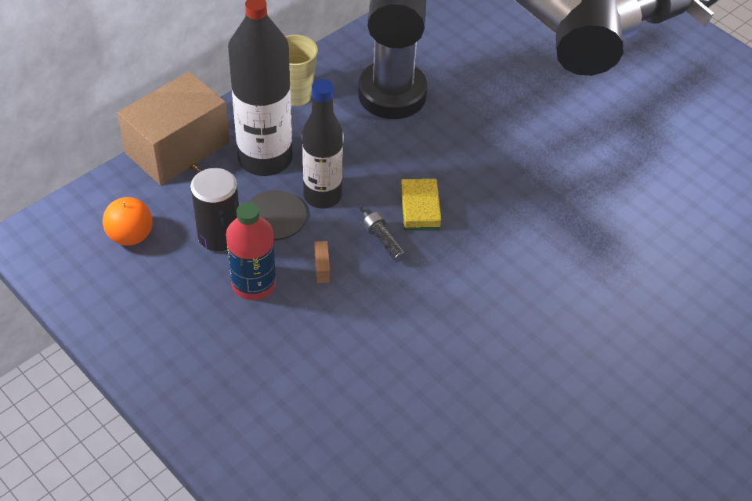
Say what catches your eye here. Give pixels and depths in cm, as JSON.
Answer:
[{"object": "can", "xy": [214, 207], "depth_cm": 162.5}, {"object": "coaster", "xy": [281, 212], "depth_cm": 175.9}]

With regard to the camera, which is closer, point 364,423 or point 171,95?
point 364,423

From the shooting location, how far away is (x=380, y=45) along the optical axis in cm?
181.5

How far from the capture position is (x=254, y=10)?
5.199 feet

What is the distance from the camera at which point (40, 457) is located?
2438mm

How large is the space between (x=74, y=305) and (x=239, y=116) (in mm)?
373

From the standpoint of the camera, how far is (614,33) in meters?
1.477

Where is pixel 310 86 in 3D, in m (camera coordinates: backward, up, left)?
(-1.889, 0.272, 0.109)

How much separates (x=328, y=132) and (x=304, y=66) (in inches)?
8.79

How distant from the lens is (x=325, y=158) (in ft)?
5.523

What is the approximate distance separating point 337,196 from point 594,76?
1.765 ft

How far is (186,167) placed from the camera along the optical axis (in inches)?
71.20

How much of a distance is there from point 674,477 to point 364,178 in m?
0.663

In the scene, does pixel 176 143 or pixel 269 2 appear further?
pixel 269 2

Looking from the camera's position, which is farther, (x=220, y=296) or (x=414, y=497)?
(x=220, y=296)

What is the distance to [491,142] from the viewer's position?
1.874 meters

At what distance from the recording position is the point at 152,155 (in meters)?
1.743

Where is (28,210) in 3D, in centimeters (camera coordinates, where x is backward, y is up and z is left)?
(-174.9, 6.1, 53.4)
